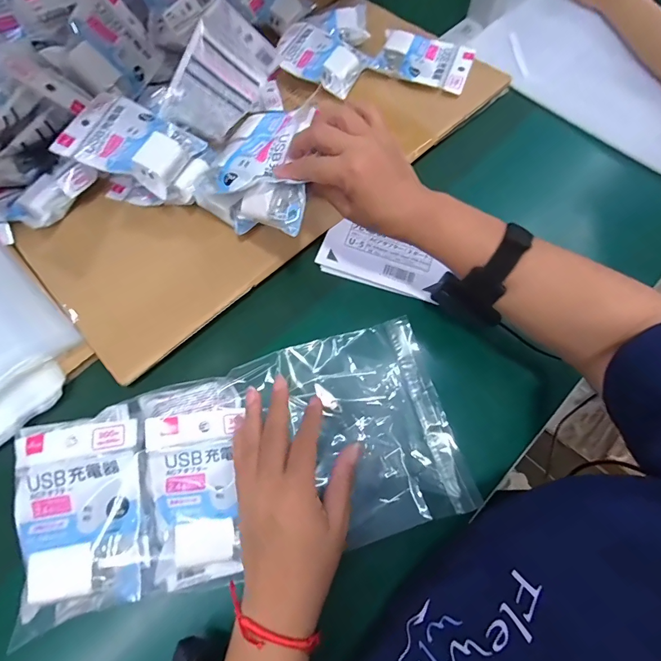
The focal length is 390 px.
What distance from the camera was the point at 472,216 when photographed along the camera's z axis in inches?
13.69

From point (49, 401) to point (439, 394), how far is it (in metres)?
0.381

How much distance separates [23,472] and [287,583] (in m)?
0.228

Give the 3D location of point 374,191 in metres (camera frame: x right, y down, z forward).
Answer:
(0.037, -0.116, 0.329)

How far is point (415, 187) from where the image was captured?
34.7cm

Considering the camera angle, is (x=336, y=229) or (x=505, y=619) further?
(x=336, y=229)

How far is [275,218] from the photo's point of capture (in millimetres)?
359

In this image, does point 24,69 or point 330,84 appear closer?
point 24,69

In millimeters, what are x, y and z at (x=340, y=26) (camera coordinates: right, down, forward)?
(14, -439, 569)

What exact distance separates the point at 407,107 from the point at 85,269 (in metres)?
0.455

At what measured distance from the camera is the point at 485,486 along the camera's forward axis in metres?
0.368

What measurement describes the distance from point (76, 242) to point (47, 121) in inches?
5.45

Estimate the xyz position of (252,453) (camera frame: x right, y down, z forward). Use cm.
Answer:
(-6.0, 9.4, 30.2)

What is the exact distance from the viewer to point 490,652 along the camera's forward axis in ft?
0.668

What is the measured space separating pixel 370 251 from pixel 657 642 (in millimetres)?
382

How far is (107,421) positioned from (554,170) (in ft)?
2.133

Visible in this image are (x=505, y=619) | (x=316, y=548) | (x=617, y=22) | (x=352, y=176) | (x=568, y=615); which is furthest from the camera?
(x=617, y=22)

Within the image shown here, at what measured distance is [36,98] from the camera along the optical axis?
435 mm

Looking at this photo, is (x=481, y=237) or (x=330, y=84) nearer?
(x=481, y=237)

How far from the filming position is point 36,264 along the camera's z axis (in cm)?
44.5

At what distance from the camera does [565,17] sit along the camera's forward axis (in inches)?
24.41

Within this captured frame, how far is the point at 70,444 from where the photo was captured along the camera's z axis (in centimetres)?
31.8

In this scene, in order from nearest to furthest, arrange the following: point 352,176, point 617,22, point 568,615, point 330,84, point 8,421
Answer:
point 568,615 → point 352,176 → point 8,421 → point 330,84 → point 617,22
